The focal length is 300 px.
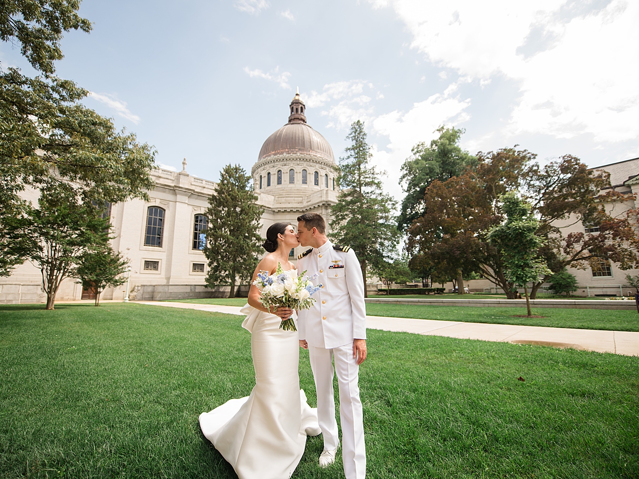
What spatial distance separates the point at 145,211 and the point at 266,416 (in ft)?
113

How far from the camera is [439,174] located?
3178 cm

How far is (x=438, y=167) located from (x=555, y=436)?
31841mm

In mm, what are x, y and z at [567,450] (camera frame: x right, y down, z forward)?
(1981, 1682, 2410)

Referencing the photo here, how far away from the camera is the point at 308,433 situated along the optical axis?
290 cm

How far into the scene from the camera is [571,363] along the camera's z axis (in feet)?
15.6

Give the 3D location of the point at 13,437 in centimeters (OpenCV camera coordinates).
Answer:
(-267, 173, 267)

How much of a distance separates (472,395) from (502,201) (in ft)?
39.8

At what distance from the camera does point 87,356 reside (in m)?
5.63

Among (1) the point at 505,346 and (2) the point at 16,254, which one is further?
(2) the point at 16,254

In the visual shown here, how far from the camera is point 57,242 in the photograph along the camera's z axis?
1351 centimetres

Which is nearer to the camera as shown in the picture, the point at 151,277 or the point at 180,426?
the point at 180,426

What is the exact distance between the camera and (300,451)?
2.40 meters

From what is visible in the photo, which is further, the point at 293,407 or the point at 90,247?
the point at 90,247

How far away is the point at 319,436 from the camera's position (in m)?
2.92

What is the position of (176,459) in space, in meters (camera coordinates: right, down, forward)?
(-1.14, 1.74, 2.42)

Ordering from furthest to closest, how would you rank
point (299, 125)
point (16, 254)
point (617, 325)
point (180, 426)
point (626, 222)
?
point (299, 125)
point (626, 222)
point (16, 254)
point (617, 325)
point (180, 426)

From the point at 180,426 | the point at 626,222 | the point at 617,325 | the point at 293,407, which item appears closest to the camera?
the point at 293,407

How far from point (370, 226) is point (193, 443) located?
24.0m

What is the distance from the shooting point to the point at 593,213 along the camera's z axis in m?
18.8

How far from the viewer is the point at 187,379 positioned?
4.32m

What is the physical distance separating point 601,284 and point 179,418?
34.9 metres

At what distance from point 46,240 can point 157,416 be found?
15170 mm
